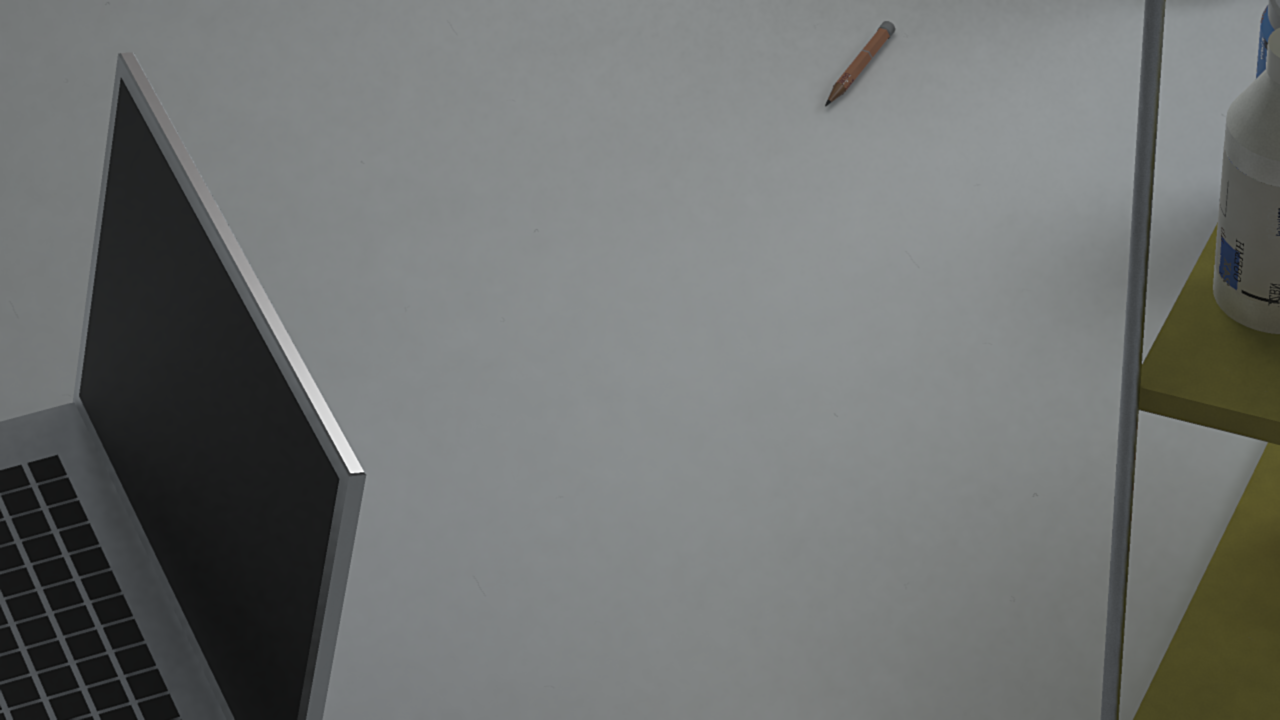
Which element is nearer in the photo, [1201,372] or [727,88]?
[1201,372]

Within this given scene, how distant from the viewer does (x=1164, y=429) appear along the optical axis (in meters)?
2.203

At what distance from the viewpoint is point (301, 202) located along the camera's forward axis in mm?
2367

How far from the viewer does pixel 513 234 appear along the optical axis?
2.341m

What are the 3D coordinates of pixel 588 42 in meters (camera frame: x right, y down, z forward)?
(-0.029, -0.182, 2.479)

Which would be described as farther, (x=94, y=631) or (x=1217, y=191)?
(x=1217, y=191)

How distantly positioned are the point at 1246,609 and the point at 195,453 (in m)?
0.508

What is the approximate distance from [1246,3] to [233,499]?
77.8 centimetres

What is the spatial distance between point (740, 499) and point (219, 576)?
0.286 meters

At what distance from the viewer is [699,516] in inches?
84.99

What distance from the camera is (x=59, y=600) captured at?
2102 mm

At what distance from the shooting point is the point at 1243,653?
6.741 ft

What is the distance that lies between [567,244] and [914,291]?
0.190m

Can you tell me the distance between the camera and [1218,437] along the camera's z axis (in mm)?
2197

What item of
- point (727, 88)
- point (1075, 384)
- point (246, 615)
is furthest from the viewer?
point (727, 88)

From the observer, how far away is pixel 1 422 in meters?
2.209

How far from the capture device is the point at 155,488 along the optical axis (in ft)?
6.908

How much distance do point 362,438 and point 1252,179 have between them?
1.857 ft

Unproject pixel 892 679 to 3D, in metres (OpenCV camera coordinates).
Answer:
(0.120, 0.152, 2.064)

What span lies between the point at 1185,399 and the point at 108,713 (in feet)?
1.781

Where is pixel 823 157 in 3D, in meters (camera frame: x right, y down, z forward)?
(0.101, -0.112, 2.389)

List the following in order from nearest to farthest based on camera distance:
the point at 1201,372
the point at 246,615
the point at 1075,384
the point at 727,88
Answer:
the point at 1201,372
the point at 246,615
the point at 1075,384
the point at 727,88
